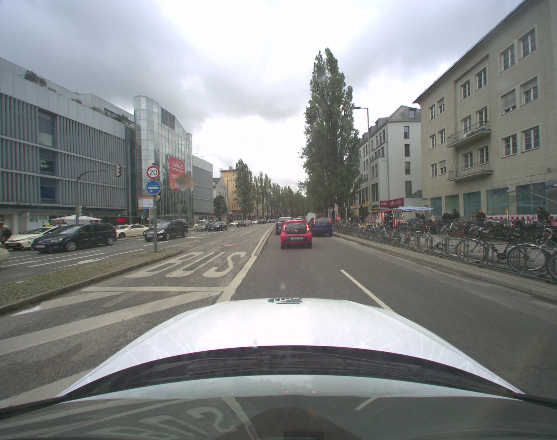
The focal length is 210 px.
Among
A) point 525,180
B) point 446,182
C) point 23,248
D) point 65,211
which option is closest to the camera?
point 23,248

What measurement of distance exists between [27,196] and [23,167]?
12.2 feet

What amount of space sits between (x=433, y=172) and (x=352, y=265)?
97.0ft

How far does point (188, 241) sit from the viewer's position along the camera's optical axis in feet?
52.8

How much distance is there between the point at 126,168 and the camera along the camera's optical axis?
28.3 feet

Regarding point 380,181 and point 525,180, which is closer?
point 525,180

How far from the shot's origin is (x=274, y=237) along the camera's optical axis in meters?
16.9

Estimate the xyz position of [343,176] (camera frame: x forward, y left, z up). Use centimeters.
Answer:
(3291, -967, 661)

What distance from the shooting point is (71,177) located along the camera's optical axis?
106 ft

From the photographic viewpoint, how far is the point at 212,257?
327 inches

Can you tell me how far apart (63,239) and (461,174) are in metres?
36.2

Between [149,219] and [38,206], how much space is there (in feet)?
45.9

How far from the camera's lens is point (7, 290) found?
172 inches

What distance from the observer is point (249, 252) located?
9.50 metres

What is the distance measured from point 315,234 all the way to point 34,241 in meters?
19.7

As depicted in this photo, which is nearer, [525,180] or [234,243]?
[234,243]

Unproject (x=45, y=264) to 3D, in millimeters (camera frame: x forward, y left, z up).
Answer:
(8362, 9521, -1802)

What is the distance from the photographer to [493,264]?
5.51 m

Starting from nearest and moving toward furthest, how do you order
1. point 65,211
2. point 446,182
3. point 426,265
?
point 426,265 → point 446,182 → point 65,211

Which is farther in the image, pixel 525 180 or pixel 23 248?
pixel 525 180

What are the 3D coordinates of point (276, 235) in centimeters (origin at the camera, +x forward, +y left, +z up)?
(1823, 53, -146)

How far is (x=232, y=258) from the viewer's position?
26.3 feet

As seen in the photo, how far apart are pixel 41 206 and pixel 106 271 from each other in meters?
36.0
